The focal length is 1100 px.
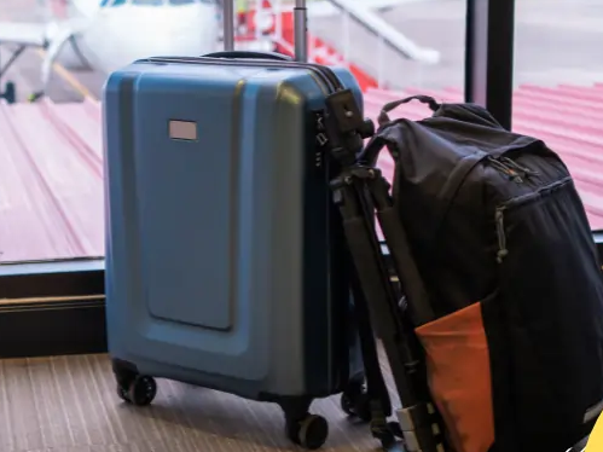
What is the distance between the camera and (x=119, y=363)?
189cm

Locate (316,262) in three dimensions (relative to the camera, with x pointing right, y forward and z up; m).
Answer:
(0.02, 1.71, -0.06)

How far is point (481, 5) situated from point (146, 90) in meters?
0.79

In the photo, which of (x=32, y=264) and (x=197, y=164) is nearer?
(x=197, y=164)

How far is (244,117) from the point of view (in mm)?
1678

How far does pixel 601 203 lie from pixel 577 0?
1144 mm

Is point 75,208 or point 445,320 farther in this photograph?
point 75,208

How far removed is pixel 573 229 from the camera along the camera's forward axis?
5.56 feet

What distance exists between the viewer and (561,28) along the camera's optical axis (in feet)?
10.7

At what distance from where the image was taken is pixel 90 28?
6.41 meters

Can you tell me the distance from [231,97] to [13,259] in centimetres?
75

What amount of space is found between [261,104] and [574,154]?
4379mm

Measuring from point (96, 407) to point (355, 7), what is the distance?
472 centimetres

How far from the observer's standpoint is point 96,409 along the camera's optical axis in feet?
6.21

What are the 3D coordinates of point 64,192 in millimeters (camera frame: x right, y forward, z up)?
(-1285, 5902, 179)

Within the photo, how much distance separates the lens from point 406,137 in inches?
65.8

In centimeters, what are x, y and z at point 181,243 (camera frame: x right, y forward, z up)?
(-19, 178, -3)

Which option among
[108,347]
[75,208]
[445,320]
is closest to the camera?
[445,320]

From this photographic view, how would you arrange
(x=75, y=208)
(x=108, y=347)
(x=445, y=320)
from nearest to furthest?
(x=445, y=320) → (x=108, y=347) → (x=75, y=208)

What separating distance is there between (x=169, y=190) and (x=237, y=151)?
0.15m

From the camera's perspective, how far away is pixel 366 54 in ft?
27.8

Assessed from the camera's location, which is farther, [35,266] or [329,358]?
[35,266]

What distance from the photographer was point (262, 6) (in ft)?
16.2
